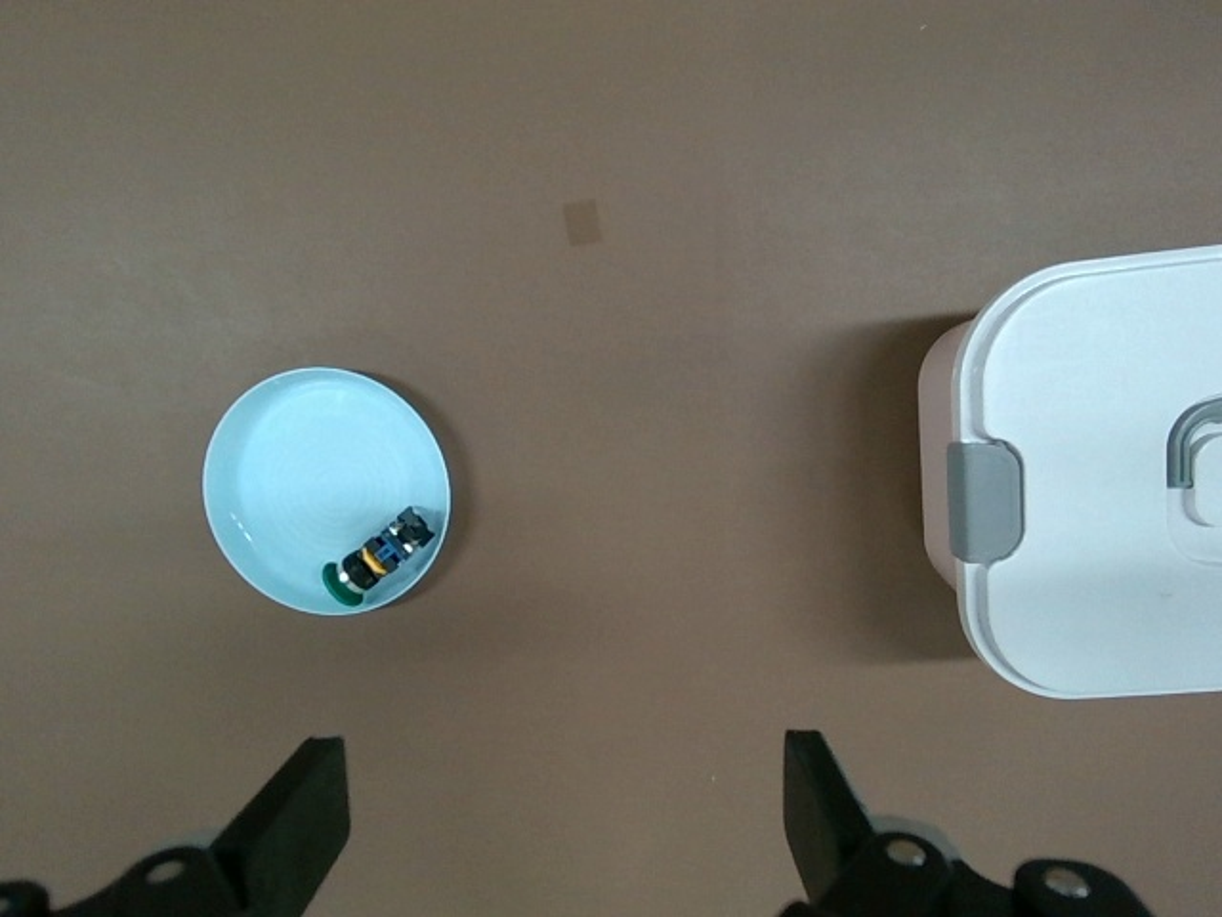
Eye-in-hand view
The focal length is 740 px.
The real-world width of the light blue plate is close to 18.4 cm.
In camera coordinates, the light blue plate has a depth of 55.2 cm.
